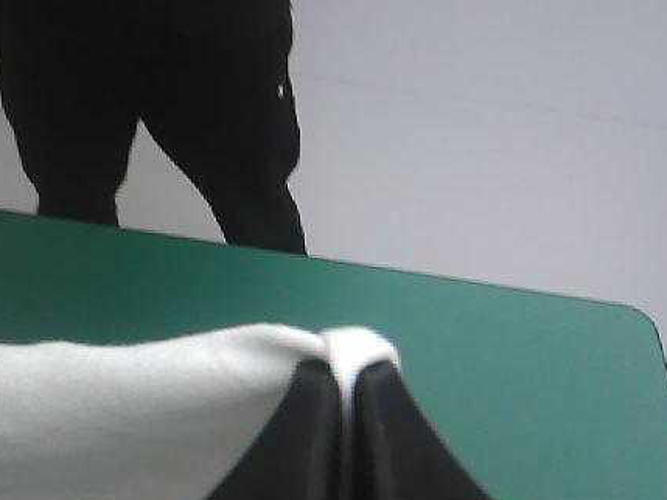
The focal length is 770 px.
(1) Can you tell how much farther the camera is from pixel <576, 182> than from pixel <355, 269>? Round it.
Solution: 1.2 m
(2) What's the depth of pixel <398, 121> in this frame? Round it.
Solution: 2.1 m
(3) Could you estimate how far pixel <403, 3> is from the camera? Round it.
Solution: 2.5 m
(4) which one closer to camera, pixel <498, 79> or pixel <411, 286>?
Solution: pixel <411, 286>
(5) Taking depth into account, what's the distance between pixel <576, 182> and pixel <411, 286>? Round it.
Solution: 1.3 m
(6) Could you tell me how far apart pixel <498, 79> and pixel <523, 361> really are? Round it.
Solution: 1.7 m
(7) Find the distance between pixel <523, 361> and the camera. Round it.
Solution: 0.7 m
